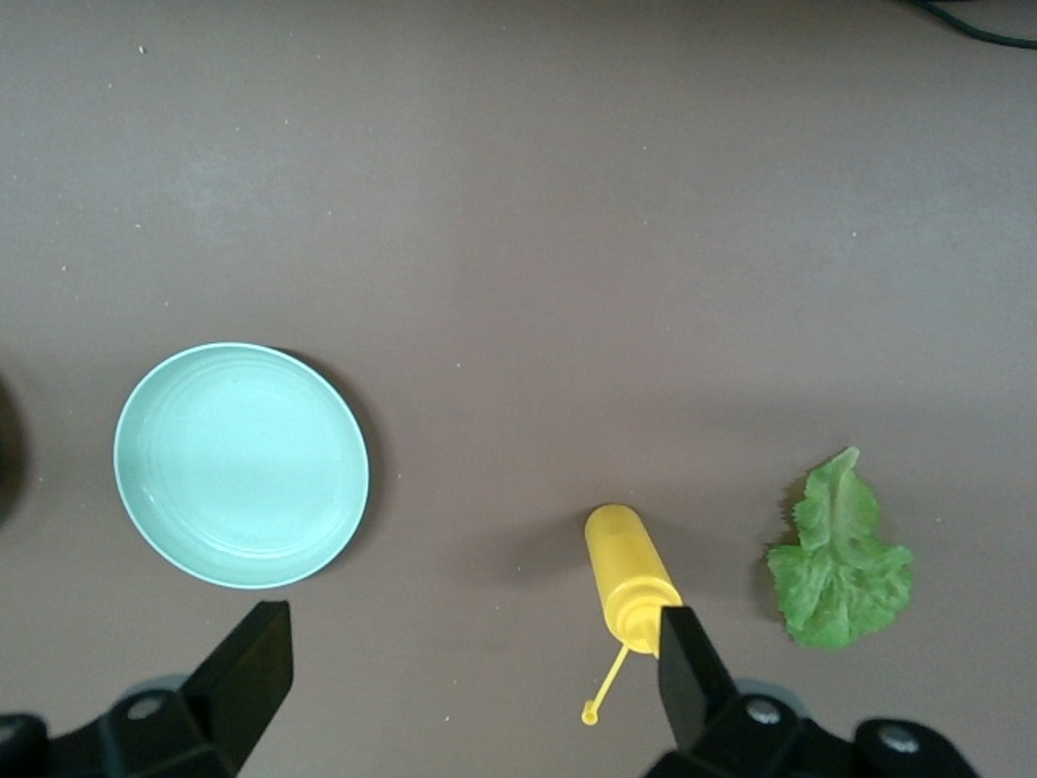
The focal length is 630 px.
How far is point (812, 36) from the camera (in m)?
0.447
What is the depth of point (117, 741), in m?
0.097
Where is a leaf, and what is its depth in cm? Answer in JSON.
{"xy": [844, 582], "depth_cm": 51.0}
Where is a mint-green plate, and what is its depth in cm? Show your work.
Position in the image: (243, 457)
Endpoints: (115, 465), (367, 465)
Apparent span = 367 − 115 = 252 px
True span ≈ 19.6 cm
Distance = focal length × true span ÷ apparent span = 630 × 19.6 ÷ 252 = 49.0 cm
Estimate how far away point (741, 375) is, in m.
0.491
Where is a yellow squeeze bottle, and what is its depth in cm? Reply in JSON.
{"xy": [635, 587], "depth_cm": 37.8}
